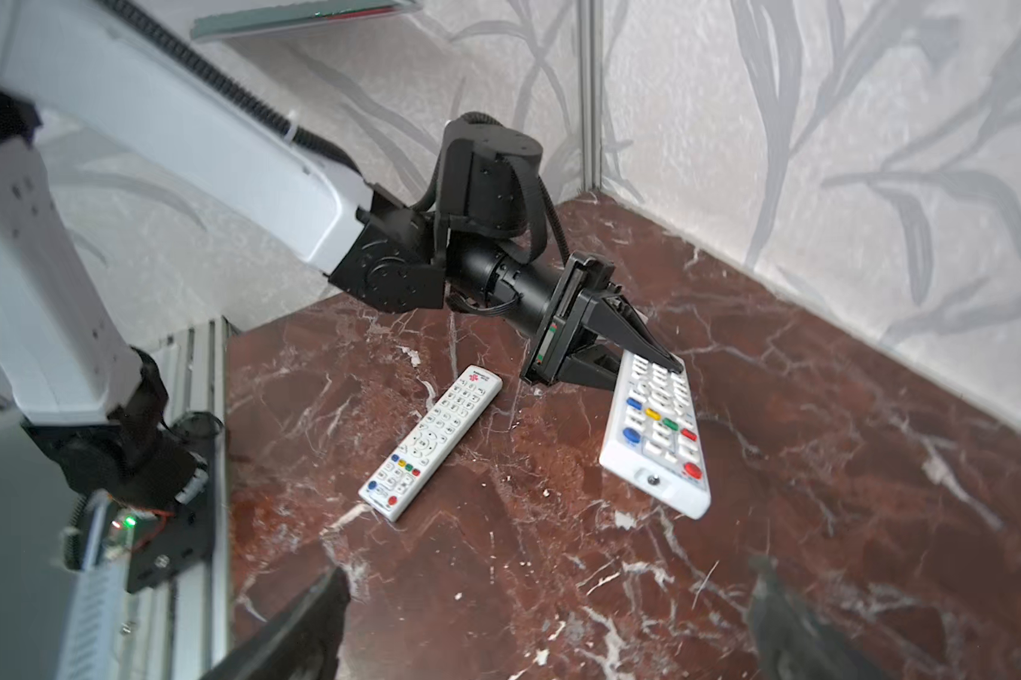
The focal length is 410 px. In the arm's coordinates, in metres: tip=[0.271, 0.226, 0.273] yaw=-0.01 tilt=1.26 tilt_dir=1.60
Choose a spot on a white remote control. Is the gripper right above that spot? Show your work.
White remote control: at (660, 428)
Spot straight below the gripper: below the picture
Gap right in the picture: about 0.054 m
Gap up in the picture: about 0.090 m
Picture right, in the arm's axes = (cos(yaw), sin(yaw)) = (cos(-0.01), sin(-0.01)) = (1.000, -0.010)
Picture up, in the arm's axes = (-sin(yaw), cos(yaw)) = (0.010, 1.000)
Move = gap right * picture right + gap up * picture up = 0.054 * (1.000, -0.010) + 0.090 * (0.010, 1.000) = (0.055, 0.089) m
New position = tip + move = (0.271, 0.226) + (0.055, 0.089) = (0.326, 0.315) m
Length of the move = sqrt(0.055^2 + 0.089^2) = 0.105 m
Lined up (within 0.02 m)? 0.105 >= 0.02, so no
